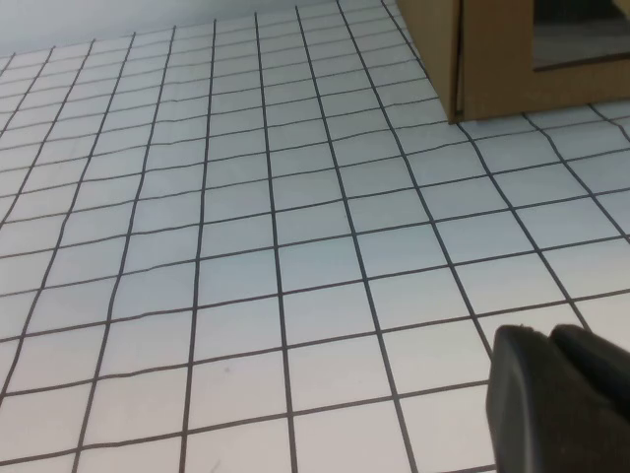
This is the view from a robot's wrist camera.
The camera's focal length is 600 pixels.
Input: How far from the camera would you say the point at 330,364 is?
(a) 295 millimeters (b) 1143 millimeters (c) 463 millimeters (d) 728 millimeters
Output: (a) 295 millimeters
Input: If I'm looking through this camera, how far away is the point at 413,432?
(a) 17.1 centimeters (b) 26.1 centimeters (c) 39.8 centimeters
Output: (b) 26.1 centimeters
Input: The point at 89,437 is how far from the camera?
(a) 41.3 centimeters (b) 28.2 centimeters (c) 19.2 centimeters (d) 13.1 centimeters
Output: (b) 28.2 centimeters
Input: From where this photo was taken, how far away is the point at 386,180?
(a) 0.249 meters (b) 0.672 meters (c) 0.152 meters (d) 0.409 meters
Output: (d) 0.409 meters
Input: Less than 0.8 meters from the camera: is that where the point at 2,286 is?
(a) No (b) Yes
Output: (b) Yes
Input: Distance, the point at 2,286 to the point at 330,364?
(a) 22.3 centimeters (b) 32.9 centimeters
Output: (a) 22.3 centimeters
